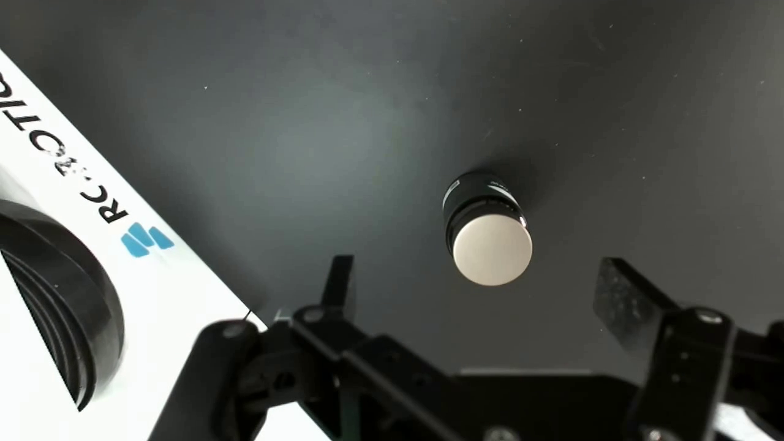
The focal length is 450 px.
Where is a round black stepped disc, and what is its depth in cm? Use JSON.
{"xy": [92, 312], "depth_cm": 34.4}
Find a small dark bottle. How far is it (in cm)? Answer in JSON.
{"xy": [487, 231], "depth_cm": 30.8}
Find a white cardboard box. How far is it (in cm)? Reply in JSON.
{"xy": [177, 282], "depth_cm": 43.2}
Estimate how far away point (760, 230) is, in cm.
41.4
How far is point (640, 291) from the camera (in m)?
0.131
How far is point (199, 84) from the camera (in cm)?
41.0
